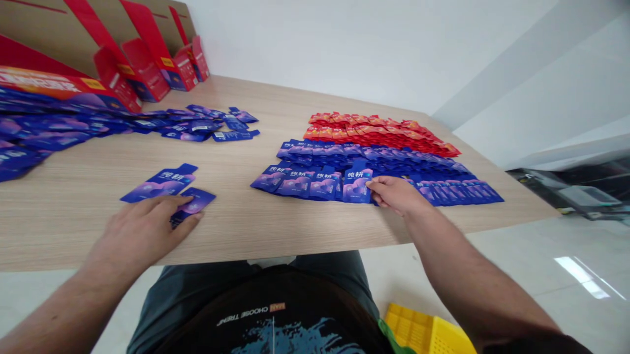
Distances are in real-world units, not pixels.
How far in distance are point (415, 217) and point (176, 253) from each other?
1.340 feet

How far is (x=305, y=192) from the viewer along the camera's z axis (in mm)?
353

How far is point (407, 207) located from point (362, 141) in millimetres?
366

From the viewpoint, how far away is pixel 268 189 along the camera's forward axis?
35.5 cm

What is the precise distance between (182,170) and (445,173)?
0.78 meters

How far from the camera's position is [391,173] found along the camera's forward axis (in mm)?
488

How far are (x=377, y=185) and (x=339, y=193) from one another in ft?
0.31

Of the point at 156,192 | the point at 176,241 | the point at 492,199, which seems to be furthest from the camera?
the point at 492,199

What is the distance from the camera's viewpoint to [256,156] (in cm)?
43.5

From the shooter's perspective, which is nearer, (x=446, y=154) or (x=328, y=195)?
(x=328, y=195)

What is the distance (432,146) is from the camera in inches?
23.68

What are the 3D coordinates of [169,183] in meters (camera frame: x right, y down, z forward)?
(-0.298, 0.017, 0.319)

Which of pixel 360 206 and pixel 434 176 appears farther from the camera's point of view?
pixel 434 176

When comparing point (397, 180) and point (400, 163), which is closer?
point (397, 180)

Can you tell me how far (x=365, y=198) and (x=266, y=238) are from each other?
0.23 metres

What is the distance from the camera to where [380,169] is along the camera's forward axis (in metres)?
0.48

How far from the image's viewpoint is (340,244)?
1.024 feet

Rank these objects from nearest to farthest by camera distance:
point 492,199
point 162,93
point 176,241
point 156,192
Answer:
point 176,241 → point 156,192 → point 492,199 → point 162,93

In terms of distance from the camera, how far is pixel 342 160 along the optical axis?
1.489ft

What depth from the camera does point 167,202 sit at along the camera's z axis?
25.4 cm

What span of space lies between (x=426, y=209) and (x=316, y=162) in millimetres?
298

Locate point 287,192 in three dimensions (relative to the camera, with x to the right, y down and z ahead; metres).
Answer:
(-0.056, 0.044, 0.346)

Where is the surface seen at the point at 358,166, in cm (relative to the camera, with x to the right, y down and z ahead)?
(11.5, -3.6, 38.4)
